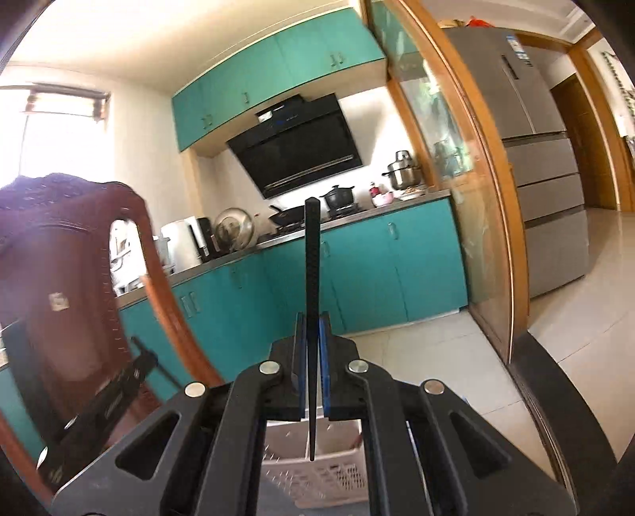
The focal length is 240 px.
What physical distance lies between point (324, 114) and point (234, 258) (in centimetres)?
114.6

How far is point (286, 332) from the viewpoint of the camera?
167.1 cm

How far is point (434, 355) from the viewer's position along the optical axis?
110.0cm

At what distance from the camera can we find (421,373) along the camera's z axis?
1011 millimetres

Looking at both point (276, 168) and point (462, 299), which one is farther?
point (276, 168)

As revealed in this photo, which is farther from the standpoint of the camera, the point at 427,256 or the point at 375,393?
the point at 427,256

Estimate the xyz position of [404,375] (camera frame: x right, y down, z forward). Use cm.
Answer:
(44.9, 57.9, 105.5)

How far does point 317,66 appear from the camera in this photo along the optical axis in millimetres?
1328

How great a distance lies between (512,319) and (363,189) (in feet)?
4.623

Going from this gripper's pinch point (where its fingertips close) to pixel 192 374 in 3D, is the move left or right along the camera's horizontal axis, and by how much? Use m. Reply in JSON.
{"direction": "left", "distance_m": 0.204}

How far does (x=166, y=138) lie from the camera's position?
159.0 centimetres

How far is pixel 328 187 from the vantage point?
1865 millimetres

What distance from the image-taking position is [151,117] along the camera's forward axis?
56.41 inches

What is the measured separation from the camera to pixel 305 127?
158.8 cm

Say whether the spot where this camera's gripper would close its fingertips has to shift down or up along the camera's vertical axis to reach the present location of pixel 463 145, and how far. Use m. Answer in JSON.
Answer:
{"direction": "up", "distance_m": 0.531}

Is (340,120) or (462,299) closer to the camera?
(462,299)

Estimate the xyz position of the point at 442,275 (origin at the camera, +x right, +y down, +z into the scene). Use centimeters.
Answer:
(79.6, 10.5, 136.0)

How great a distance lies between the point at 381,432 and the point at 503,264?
103.7 cm

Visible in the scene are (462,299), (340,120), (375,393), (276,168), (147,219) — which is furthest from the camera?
(276,168)

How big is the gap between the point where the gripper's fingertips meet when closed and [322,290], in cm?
144.7

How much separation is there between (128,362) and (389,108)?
7.010 feet

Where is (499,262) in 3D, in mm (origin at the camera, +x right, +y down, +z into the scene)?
(773, 16, 804)

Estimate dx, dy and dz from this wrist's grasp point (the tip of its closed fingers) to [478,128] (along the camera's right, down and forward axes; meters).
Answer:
(0.605, -0.513, 0.522)

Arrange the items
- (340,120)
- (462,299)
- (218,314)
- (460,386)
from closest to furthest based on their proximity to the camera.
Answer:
(460,386)
(218,314)
(462,299)
(340,120)

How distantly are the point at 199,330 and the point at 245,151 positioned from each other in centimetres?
138.3

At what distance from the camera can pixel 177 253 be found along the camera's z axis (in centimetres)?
105.8

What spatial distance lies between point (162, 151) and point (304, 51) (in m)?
1.330
